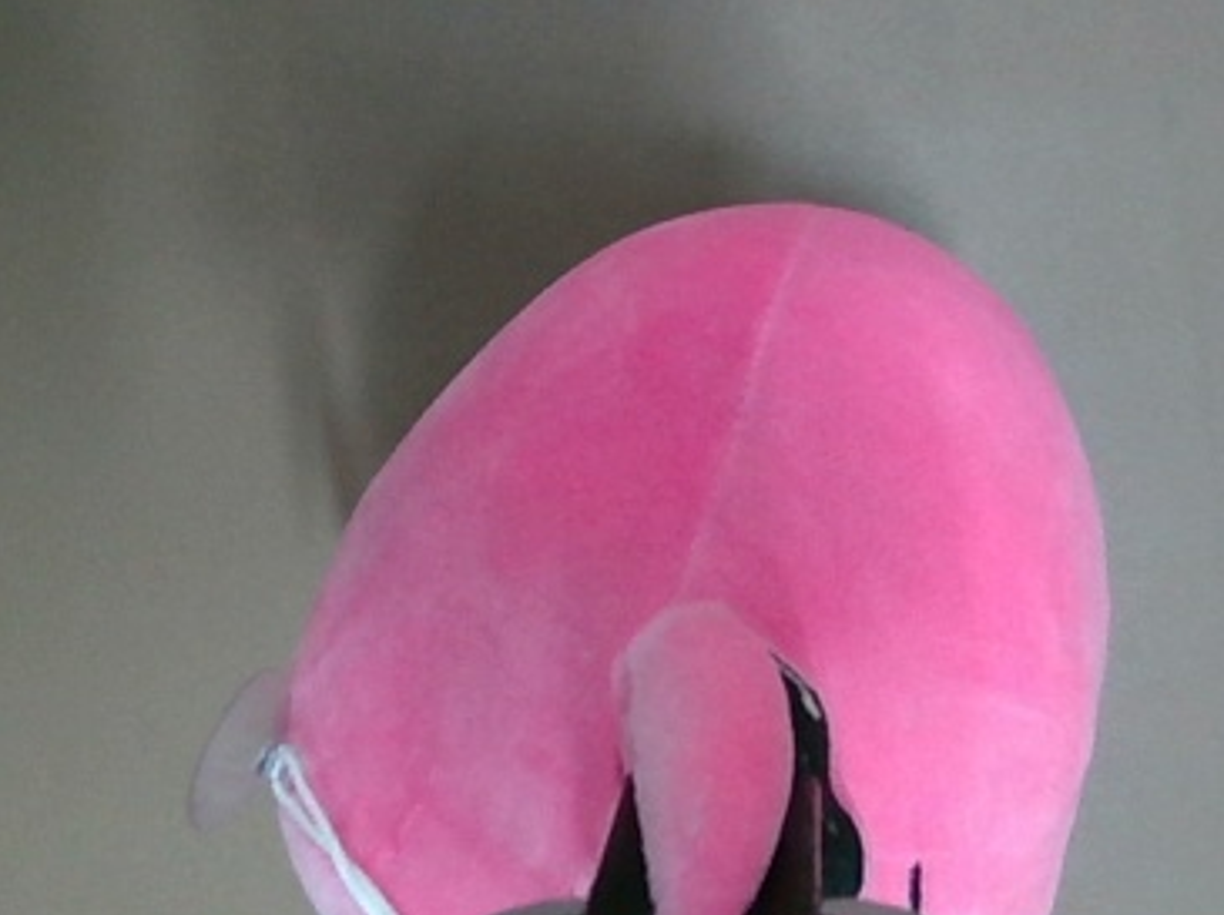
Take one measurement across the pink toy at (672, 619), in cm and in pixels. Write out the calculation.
Physical size ≈ 12.6 cm
Opposite edges: (411, 435), (1054, 890)
Size in the image = sqrt((1054 - 411)^2 + (890 - 435)^2) = 788 px
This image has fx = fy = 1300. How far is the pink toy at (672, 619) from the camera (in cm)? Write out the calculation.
Distance from the camera = focal length * physical size / size in the image = 1300 * 12.6 / 788 = 20.8 cm
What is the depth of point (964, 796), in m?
0.192
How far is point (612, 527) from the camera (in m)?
0.188
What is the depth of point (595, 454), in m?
0.196
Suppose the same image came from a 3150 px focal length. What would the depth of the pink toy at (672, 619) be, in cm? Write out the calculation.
Distance from the camera = focal length * physical size / size in the image = 3150 * 12.6 / 788 = 50.4 cm
